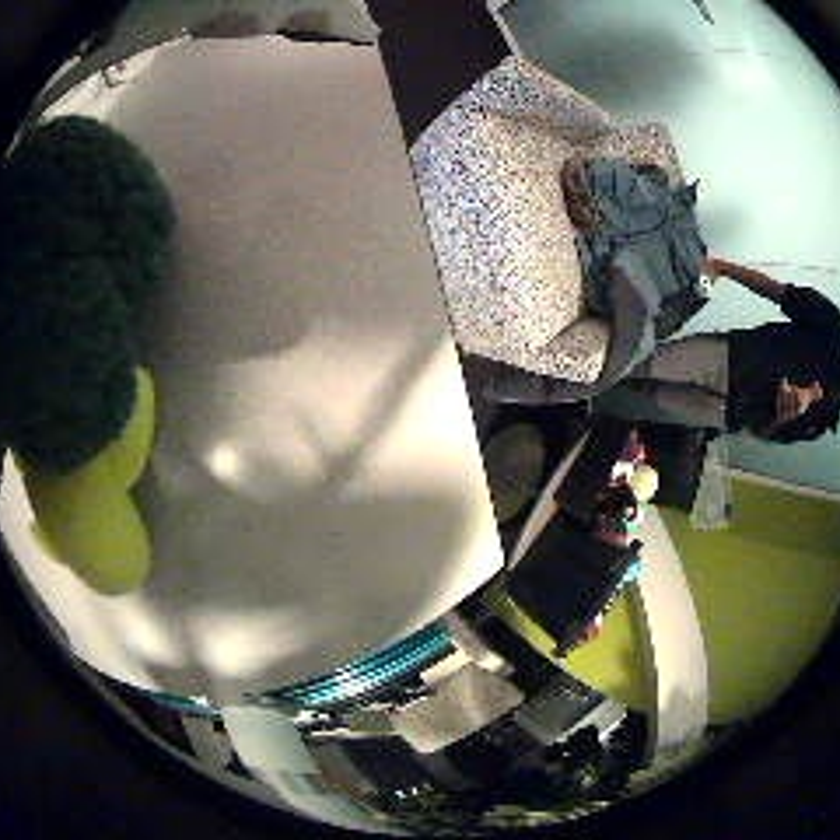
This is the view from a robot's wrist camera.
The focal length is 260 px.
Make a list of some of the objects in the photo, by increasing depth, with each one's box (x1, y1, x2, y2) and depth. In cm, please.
speckled armchair: [410, 56, 682, 382], 53.2 cm
black bag: [578, 158, 707, 392], 67.3 cm

